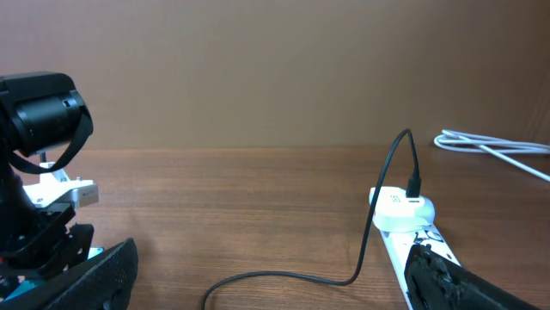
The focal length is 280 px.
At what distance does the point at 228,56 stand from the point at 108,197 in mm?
346

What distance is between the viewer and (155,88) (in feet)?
1.984

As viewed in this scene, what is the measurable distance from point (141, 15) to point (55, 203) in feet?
1.373

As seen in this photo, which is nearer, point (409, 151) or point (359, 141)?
point (409, 151)

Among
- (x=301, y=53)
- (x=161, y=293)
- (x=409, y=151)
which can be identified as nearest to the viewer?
(x=161, y=293)

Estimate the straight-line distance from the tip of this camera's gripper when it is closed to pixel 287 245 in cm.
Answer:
27.6

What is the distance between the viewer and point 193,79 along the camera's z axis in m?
0.591

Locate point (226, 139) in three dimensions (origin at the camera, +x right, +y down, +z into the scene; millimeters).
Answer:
(-106, -34, 650)

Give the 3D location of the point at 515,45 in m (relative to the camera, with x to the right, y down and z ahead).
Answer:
(0.466, -0.209, 0.529)

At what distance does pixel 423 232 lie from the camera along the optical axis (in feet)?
1.082

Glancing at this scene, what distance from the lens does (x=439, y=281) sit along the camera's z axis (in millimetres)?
77

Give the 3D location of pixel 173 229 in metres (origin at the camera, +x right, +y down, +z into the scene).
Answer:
(-0.141, 0.107, 0.395)

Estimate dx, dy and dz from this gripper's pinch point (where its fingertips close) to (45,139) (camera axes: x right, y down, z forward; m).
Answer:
(-0.201, -0.048, 0.150)

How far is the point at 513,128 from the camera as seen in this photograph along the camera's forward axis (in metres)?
0.601

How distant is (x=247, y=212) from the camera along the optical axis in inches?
16.77

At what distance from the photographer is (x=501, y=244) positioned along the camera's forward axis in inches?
13.54

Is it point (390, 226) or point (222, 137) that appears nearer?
point (390, 226)

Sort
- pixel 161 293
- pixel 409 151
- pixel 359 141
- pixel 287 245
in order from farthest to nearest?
1. pixel 359 141
2. pixel 409 151
3. pixel 287 245
4. pixel 161 293

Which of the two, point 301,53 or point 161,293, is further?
point 301,53

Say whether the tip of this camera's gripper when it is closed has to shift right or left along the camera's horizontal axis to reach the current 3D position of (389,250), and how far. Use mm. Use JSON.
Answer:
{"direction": "right", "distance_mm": 141}

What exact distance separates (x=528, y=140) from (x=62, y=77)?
84.4 centimetres

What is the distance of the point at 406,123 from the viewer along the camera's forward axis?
0.610 m

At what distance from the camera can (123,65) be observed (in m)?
0.586

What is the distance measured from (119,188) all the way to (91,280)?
497mm

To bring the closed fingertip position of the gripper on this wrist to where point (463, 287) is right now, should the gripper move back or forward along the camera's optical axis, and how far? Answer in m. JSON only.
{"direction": "back", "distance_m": 0.027}

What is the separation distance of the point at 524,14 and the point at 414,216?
0.477 meters

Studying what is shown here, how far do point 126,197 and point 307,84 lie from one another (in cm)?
40.6
